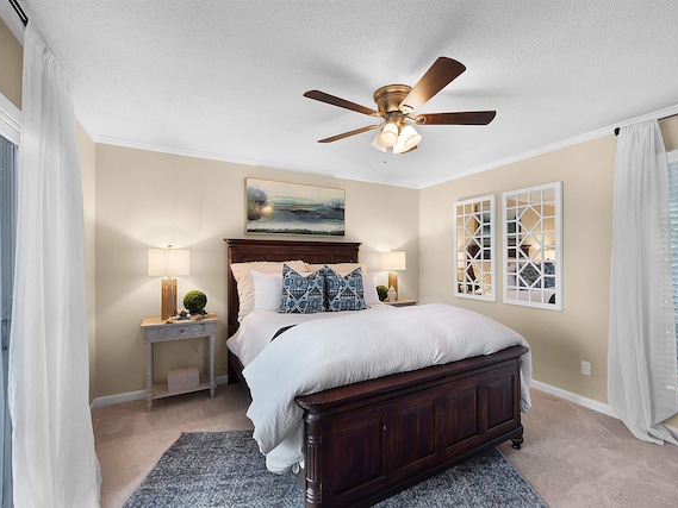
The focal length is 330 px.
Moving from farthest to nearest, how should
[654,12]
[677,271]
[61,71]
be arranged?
[677,271] > [61,71] > [654,12]

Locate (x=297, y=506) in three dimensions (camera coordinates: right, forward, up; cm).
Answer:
(-23, 186, -142)

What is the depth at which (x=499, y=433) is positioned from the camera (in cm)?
226

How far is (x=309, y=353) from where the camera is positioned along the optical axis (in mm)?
1800

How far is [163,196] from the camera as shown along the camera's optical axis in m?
3.49

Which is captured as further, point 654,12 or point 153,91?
point 153,91

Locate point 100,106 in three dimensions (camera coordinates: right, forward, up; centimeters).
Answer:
(-182, 258, 113)

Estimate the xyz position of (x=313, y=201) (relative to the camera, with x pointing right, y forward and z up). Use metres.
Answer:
(-0.32, 4.26, 0.68)

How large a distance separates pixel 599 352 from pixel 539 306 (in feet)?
2.15

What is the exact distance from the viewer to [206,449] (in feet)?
7.98

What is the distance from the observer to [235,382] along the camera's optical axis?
12.0 feet

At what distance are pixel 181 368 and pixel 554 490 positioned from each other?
335 cm

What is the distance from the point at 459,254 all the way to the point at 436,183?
44.5 inches

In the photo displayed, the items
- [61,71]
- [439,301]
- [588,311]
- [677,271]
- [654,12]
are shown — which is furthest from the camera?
[439,301]

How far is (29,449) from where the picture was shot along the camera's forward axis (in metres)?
1.52

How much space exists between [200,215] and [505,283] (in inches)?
140

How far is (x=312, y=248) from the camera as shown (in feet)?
13.5

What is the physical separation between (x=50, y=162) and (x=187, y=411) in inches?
91.2

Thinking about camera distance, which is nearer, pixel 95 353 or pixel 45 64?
pixel 45 64

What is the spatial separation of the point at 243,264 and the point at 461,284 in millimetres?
2800

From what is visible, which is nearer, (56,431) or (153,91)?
(56,431)

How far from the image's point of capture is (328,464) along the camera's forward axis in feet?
5.45

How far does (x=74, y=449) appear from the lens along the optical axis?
71.6 inches
